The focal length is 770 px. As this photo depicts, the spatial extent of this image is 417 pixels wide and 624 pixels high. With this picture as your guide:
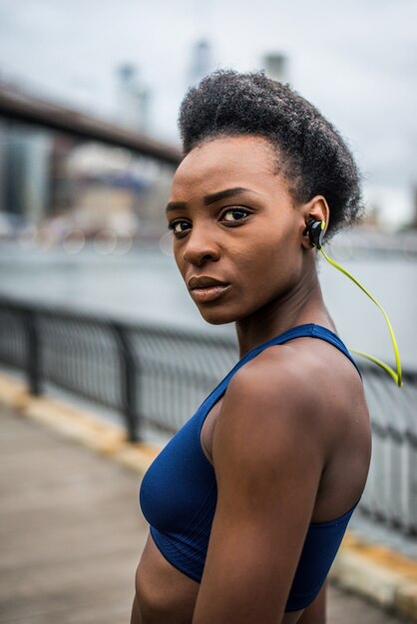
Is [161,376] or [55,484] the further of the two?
[161,376]

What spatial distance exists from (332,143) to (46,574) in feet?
9.01

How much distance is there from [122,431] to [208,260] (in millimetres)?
4650

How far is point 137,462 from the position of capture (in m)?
4.75

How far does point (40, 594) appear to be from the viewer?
308 centimetres

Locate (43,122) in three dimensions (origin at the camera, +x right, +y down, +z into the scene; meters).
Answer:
(-8.35, -9.61, 38.94)

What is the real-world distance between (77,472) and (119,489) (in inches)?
17.5

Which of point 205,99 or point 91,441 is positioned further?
point 91,441

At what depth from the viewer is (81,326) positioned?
686cm

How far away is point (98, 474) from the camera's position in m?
4.66

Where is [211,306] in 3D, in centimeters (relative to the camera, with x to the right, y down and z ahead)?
(0, -1, 98)

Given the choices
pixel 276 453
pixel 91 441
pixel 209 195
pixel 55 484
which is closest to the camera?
pixel 276 453

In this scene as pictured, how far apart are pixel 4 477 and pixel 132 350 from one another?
1.33 m

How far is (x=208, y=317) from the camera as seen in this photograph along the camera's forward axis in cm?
100

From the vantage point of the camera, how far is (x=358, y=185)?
114cm

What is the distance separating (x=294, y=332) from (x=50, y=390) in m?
7.45

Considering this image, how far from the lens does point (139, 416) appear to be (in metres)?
5.34

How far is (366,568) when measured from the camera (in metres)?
3.02

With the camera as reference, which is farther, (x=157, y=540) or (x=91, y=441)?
(x=91, y=441)

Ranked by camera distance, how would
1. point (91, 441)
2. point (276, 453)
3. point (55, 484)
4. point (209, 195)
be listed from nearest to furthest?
point (276, 453)
point (209, 195)
point (55, 484)
point (91, 441)

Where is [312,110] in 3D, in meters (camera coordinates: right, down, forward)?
(0.14, -0.28, 1.05)

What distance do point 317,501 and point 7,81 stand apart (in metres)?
40.6

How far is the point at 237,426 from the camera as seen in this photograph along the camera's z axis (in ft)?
2.73
